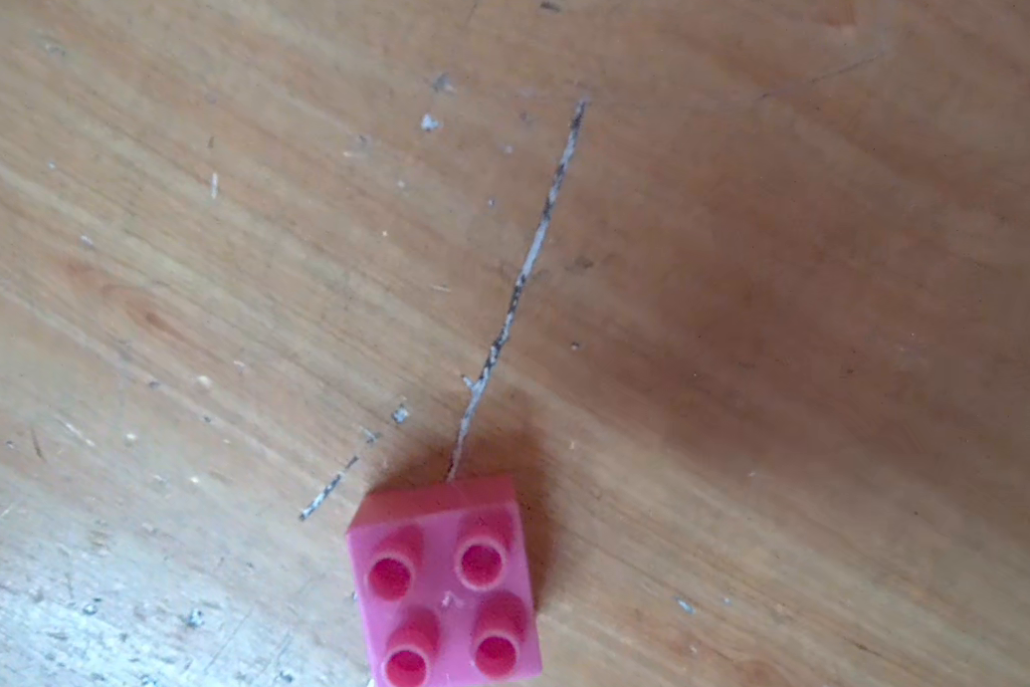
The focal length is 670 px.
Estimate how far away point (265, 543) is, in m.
0.145
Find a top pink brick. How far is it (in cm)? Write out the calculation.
Location: (439, 556)
Edge pixels: (358, 598), (529, 574)
Span in the image = √((529 - 358)² + (598 - 574)²) = 173 px
Real span ≈ 3.2 cm
Depth = focal length × real span / span in the image = 670 × 3.2 / 173 = 12.4 cm
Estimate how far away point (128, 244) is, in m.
0.138
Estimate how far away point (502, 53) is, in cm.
13.0
